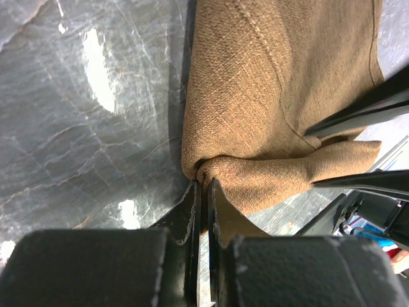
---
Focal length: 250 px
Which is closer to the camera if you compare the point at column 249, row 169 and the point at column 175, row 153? point at column 175, row 153
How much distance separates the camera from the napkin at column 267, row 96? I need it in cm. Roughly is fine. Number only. 15
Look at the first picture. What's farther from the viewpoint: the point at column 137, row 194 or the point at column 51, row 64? point at column 137, row 194
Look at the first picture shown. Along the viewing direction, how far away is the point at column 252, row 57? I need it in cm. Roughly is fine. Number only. 12
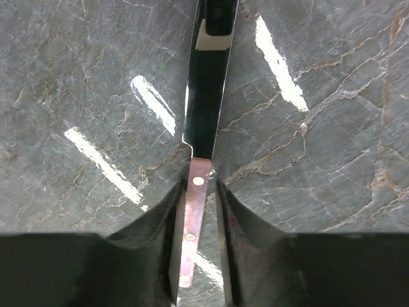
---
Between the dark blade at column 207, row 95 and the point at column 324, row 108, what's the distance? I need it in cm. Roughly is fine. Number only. 6
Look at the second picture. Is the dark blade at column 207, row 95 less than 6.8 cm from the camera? no
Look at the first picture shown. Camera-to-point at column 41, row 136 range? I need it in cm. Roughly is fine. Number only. 9
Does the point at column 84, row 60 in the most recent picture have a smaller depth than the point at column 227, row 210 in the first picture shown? no
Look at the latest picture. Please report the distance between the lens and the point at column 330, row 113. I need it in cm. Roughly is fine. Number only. 12
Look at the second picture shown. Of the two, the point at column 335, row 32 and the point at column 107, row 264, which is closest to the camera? point at column 107, row 264
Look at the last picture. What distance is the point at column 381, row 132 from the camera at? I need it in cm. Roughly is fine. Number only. 13
